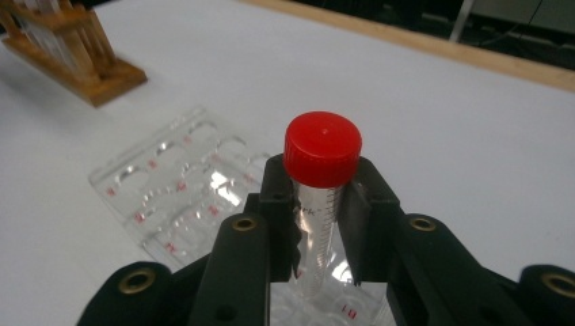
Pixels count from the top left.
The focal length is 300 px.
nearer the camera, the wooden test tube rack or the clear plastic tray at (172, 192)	the clear plastic tray
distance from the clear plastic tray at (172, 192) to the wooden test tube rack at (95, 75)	25 cm
